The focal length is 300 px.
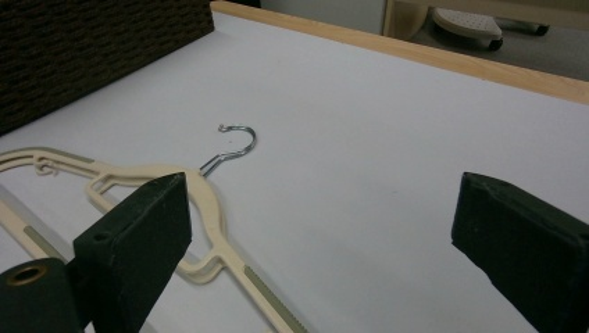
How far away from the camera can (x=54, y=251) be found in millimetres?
238

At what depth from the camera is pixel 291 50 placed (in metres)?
0.454

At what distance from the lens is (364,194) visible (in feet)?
0.849

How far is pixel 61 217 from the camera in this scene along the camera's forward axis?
26.4 cm

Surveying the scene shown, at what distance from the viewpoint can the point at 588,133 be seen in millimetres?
290

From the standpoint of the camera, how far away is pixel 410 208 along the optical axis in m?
0.246

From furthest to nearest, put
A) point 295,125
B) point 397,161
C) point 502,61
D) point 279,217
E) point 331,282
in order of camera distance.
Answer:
point 502,61, point 295,125, point 397,161, point 279,217, point 331,282

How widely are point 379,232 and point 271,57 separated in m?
0.315

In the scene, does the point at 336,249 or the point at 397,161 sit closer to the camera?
the point at 336,249

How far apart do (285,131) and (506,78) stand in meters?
0.311

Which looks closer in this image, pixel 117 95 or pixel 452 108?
pixel 452 108

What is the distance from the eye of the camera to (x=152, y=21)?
0.432 metres

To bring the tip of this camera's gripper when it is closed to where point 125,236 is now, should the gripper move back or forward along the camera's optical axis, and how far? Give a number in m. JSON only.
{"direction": "back", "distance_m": 0.050}

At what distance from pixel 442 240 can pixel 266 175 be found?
0.156 m

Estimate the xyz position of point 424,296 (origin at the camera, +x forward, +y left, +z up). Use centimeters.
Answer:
(19.8, -8.6, -8.6)

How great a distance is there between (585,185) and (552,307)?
0.263 m

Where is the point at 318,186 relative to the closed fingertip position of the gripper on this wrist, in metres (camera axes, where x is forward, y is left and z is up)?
(0.156, -0.013, -0.012)

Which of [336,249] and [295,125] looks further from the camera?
[295,125]

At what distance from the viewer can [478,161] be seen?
0.906ft

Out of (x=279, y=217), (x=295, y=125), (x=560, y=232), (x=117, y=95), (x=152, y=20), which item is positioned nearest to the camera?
(x=560, y=232)

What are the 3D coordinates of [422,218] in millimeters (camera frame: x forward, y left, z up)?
(239, -102, -42)

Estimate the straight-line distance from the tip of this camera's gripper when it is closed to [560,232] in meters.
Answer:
0.069

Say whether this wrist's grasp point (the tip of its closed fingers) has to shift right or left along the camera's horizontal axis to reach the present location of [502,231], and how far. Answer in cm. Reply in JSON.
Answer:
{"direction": "right", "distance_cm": 4.4}

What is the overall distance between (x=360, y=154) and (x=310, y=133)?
0.059 m

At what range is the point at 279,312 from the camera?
19.3cm

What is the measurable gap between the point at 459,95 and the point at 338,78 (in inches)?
5.68

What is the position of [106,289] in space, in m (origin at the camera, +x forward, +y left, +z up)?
(0.060, 0.038, -0.025)
